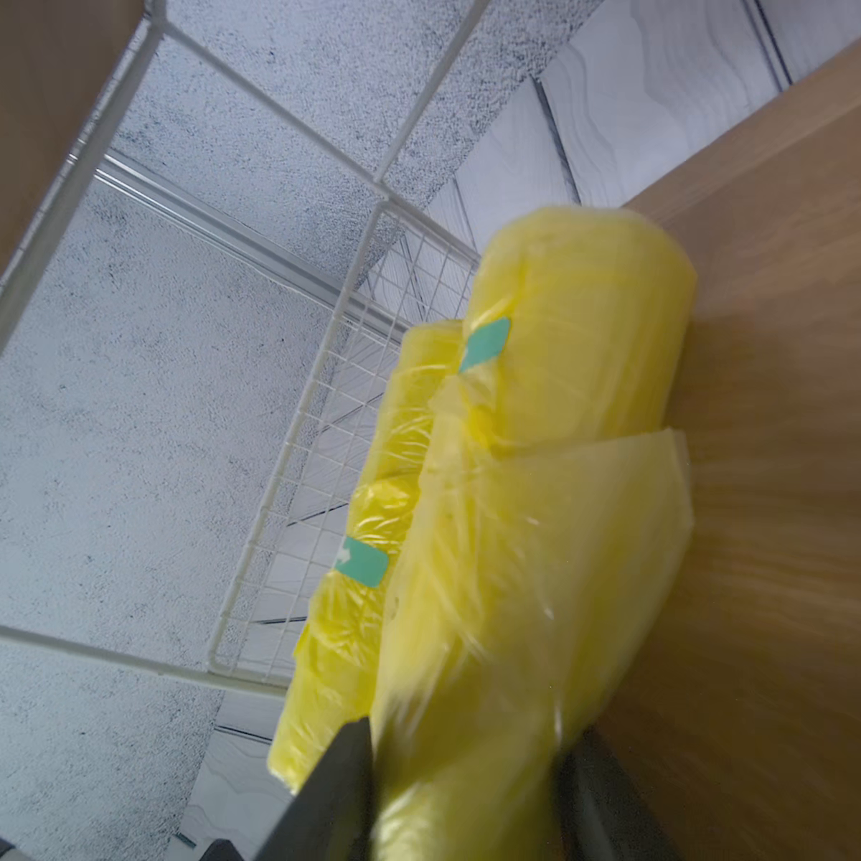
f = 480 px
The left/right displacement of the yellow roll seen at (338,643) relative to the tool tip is 3.8 centimetres left.
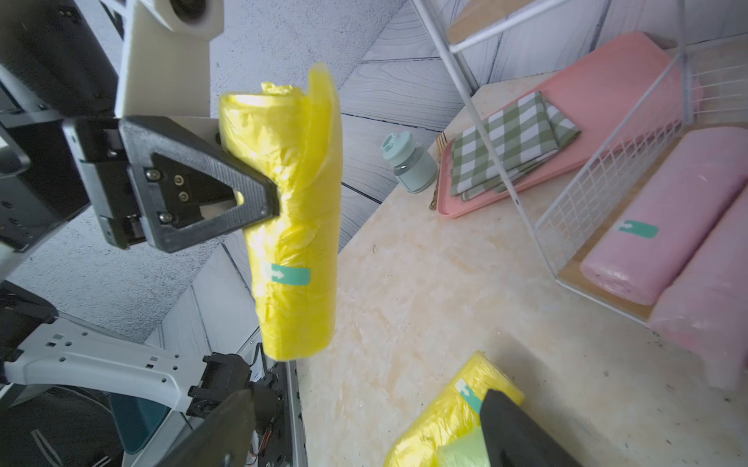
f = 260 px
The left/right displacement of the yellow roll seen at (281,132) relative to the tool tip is 3.6 centimetres left.
